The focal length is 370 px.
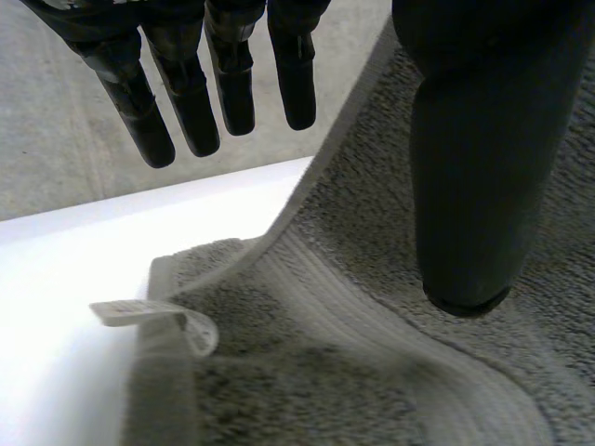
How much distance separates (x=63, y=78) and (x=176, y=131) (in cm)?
17.3

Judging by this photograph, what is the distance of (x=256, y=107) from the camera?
27.88 inches

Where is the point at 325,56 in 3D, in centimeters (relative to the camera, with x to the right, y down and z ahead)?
(5.9, -36.6, 78.2)

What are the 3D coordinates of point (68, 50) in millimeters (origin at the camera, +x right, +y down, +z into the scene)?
(-327, -250, 514)

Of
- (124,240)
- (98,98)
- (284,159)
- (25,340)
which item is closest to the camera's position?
(25,340)

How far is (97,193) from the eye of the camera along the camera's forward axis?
57.3 centimetres

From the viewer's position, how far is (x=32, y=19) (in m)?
0.48

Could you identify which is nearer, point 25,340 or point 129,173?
point 25,340

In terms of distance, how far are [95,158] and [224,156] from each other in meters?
0.22

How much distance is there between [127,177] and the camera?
23.44 inches

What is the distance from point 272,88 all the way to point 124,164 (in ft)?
1.04

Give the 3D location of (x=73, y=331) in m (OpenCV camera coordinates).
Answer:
(-0.183, 0.086, 0.295)

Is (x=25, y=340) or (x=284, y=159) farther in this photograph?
(x=284, y=159)

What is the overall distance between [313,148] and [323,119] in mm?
68

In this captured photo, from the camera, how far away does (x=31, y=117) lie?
504 mm

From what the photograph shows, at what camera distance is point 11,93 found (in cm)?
48.7

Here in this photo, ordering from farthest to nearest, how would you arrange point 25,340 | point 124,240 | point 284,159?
point 284,159 > point 124,240 > point 25,340

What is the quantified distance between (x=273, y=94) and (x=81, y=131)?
0.35 m

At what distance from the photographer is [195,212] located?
509 millimetres

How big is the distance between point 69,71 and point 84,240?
0.863 feet

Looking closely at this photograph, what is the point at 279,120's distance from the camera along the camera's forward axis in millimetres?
745

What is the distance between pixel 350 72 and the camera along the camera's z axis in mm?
833

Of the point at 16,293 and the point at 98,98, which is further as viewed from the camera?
the point at 98,98
